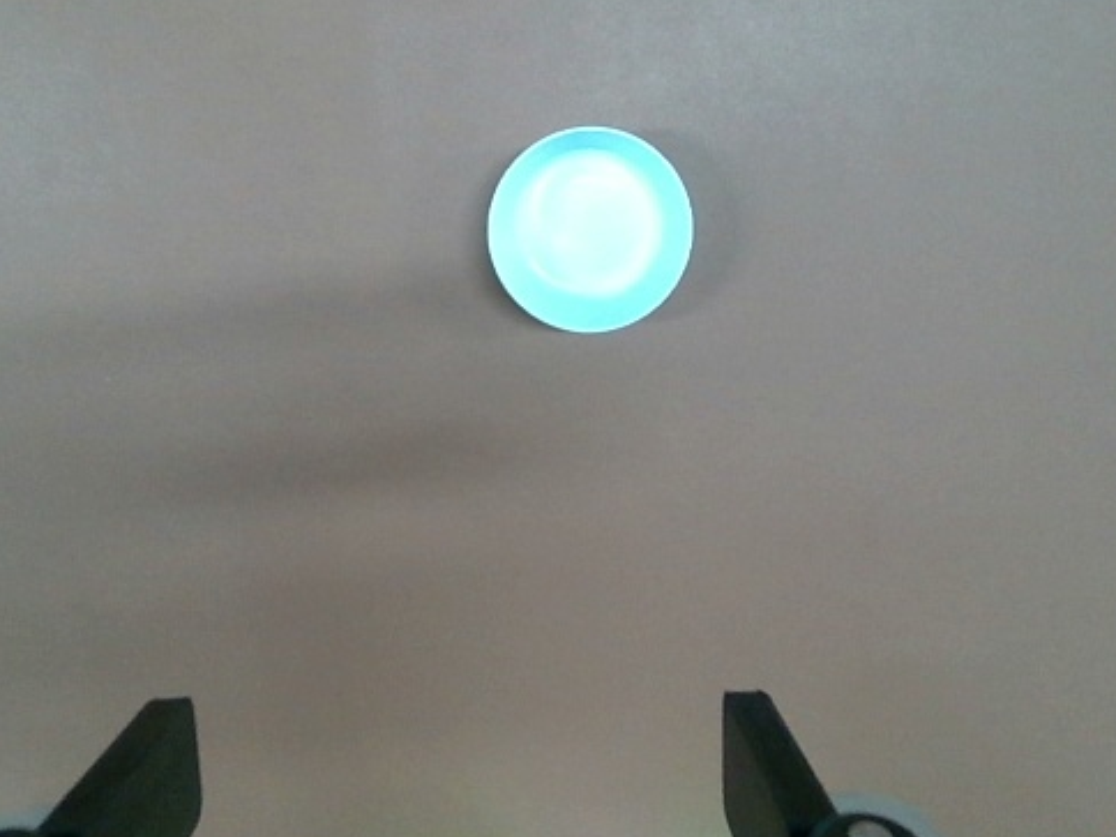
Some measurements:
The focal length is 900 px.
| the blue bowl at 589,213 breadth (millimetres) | 124 |
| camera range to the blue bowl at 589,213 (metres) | 0.558 |
